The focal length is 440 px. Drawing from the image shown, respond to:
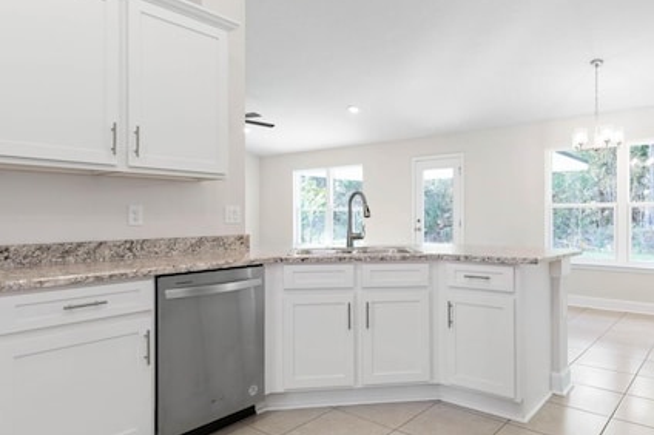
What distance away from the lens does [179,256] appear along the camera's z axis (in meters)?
2.69

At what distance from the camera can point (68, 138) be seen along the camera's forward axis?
2.18m

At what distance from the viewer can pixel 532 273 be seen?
7.97 feet

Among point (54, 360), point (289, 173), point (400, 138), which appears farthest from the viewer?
point (289, 173)

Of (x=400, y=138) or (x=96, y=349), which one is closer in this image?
(x=96, y=349)

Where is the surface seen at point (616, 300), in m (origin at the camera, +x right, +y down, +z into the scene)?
(3.44, 0.98, 4.89)

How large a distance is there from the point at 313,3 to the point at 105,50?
2288 mm

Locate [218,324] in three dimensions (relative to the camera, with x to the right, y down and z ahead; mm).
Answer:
(-537, 543, 2355)

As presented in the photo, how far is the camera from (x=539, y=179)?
5.49 metres

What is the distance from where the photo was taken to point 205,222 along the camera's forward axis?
288cm

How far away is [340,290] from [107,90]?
1.58m

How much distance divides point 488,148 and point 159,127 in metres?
4.75

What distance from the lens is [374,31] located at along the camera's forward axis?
4.28m

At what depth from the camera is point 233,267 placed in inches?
95.2

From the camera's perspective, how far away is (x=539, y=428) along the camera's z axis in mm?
2263

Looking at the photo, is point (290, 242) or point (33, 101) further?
point (290, 242)

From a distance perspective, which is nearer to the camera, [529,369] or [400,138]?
[529,369]

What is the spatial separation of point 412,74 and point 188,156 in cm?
324

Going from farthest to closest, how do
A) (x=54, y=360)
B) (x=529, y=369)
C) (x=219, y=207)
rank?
(x=219, y=207)
(x=529, y=369)
(x=54, y=360)

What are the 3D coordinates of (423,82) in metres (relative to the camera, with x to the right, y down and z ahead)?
(1.15, -1.60, 5.10)

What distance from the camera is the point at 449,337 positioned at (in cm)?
259

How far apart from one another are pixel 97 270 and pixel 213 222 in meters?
0.89

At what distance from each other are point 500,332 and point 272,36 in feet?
12.0
